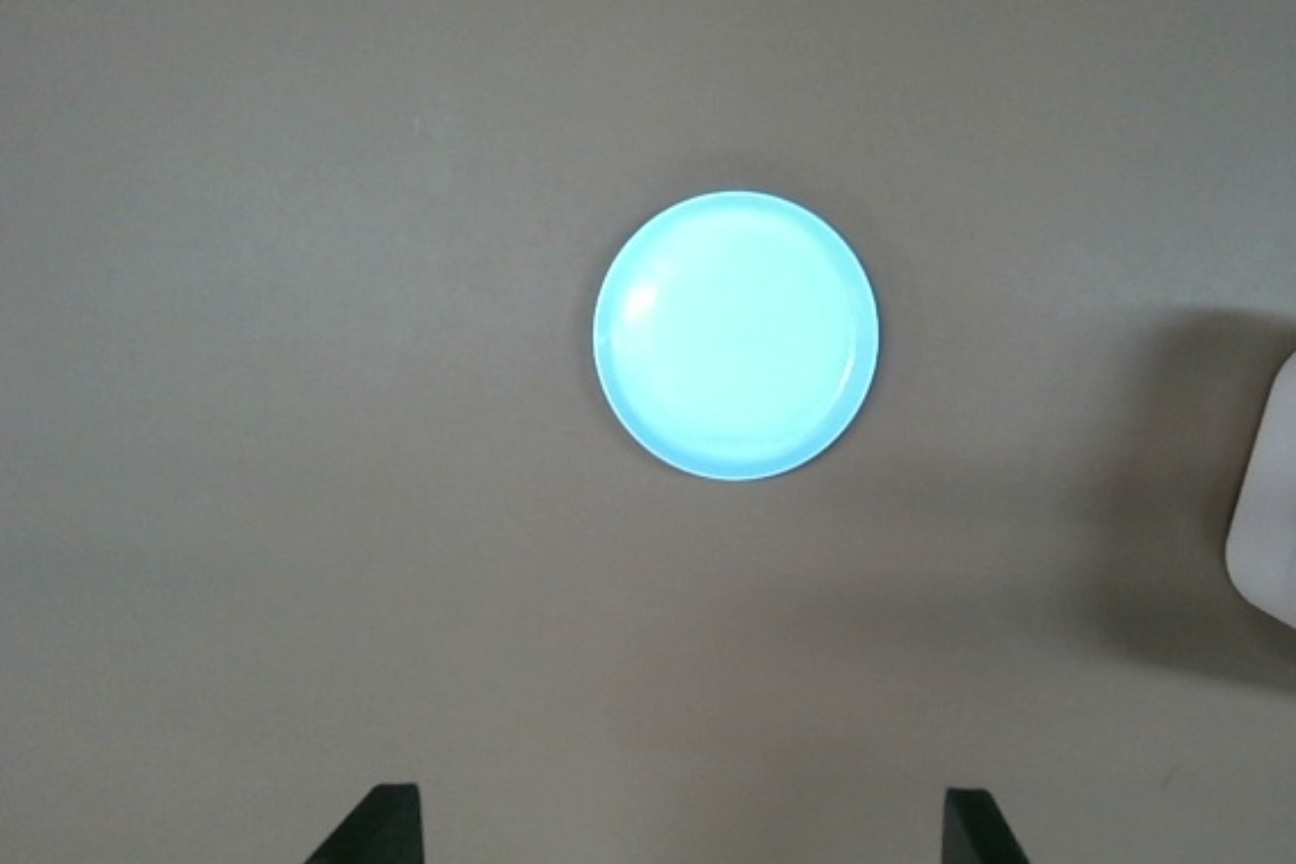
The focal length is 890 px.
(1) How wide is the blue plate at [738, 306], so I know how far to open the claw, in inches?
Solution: About 7.3 in
